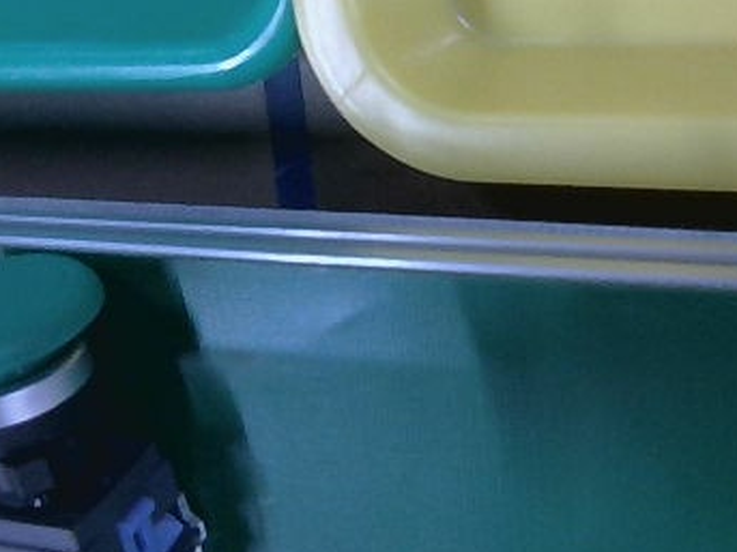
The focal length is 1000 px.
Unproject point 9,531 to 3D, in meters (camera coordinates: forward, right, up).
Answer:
(0.192, -0.065, -0.047)

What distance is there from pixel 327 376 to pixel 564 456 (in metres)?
0.045

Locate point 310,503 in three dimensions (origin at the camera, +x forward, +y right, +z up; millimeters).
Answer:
(196, -11, -44)

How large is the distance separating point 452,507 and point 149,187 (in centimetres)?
12.8

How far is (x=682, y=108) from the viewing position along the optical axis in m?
0.183

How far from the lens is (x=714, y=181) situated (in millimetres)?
182

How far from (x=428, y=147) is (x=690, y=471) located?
80 millimetres

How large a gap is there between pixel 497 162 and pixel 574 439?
5.8 cm

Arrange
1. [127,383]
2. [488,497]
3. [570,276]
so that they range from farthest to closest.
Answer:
[127,383] > [488,497] > [570,276]

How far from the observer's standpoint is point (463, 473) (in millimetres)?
180

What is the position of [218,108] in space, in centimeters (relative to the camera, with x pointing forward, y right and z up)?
(25.1, -3.7, 4.2)

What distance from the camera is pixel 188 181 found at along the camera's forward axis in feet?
0.855

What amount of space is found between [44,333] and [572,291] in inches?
3.85

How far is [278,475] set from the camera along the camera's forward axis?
0.646 ft

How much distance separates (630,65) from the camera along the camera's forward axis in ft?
0.654

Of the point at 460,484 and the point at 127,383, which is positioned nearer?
the point at 460,484

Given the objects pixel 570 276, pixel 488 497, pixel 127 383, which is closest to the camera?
pixel 570 276

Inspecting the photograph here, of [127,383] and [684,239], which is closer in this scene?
[684,239]

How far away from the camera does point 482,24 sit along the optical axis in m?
0.215

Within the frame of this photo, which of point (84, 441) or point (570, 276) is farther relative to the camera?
point (84, 441)

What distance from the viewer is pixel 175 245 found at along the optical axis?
18.8 cm

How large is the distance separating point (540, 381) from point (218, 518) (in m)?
0.077

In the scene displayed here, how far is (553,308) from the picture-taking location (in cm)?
16.2
